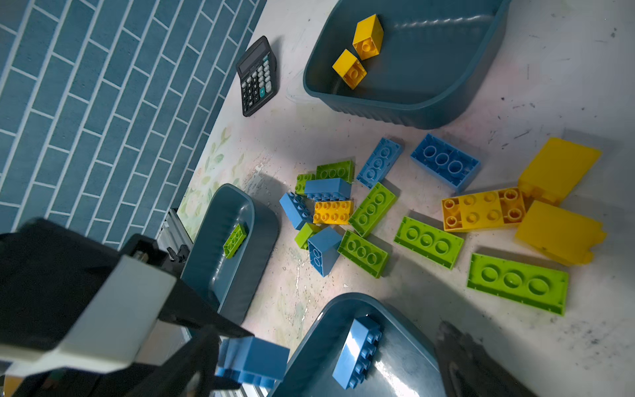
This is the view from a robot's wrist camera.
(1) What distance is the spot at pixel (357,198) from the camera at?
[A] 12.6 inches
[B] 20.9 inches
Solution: [A]
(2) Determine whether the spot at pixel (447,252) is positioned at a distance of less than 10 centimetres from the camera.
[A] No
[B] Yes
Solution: [A]
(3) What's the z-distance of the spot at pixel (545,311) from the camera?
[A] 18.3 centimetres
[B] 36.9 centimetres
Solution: [A]
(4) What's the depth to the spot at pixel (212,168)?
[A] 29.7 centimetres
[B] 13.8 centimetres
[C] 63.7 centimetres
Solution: [C]
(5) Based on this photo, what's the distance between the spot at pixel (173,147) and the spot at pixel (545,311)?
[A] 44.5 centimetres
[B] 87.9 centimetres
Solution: [B]
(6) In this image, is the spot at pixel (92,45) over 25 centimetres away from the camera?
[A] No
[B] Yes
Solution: [B]
